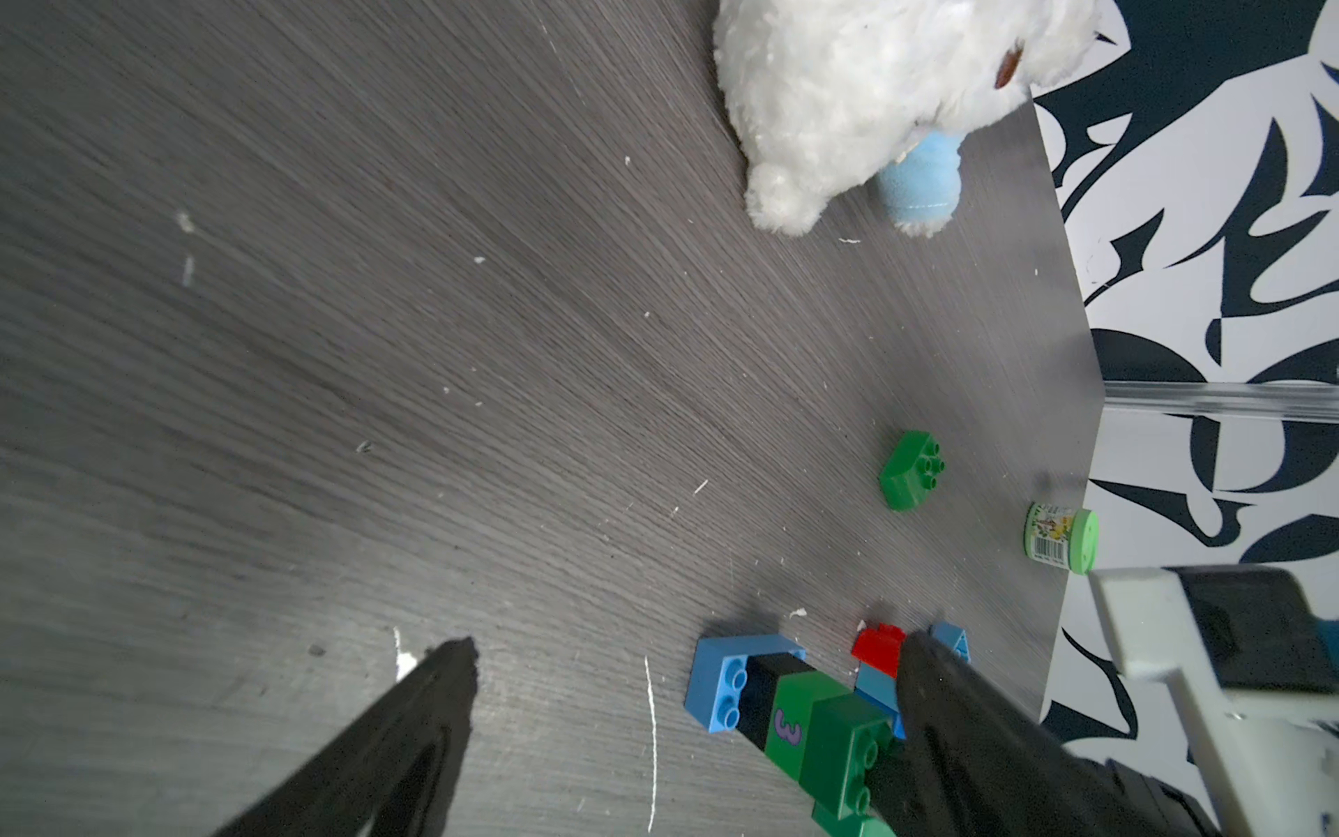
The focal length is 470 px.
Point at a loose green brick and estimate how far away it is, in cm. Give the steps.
Pixel: (909, 472)
Edges: (890, 508), (933, 437)
Apparent size = √((933 - 890)² + (508 - 437)²) = 83 px
Real size ≈ 5.6 cm
Depth = focal length · real size / apparent size = 470 · 5.6 / 83 = 31.7 cm
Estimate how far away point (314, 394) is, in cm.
13.2
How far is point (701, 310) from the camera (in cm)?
21.8
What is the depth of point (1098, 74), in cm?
46.9
